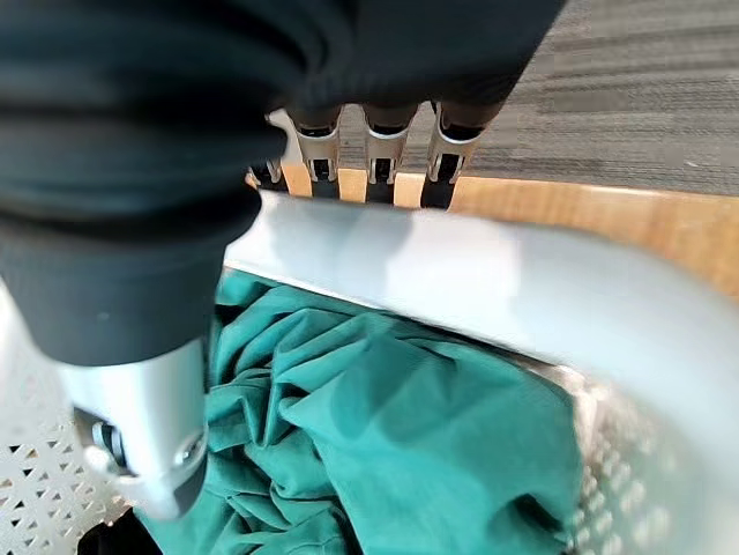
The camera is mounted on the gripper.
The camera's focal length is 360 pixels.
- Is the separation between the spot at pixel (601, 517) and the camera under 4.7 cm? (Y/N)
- N
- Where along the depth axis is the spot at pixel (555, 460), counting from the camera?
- Looks like 11.0 cm.
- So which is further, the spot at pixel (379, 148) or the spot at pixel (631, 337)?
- Probably the spot at pixel (379, 148).
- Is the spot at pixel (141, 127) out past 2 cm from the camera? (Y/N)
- Y
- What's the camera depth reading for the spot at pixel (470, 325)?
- The spot at pixel (470, 325) sits about 8.3 cm away.
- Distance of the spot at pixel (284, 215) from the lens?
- Somewhere near 10.1 cm.
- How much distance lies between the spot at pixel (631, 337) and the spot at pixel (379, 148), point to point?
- Just about 9.3 cm.
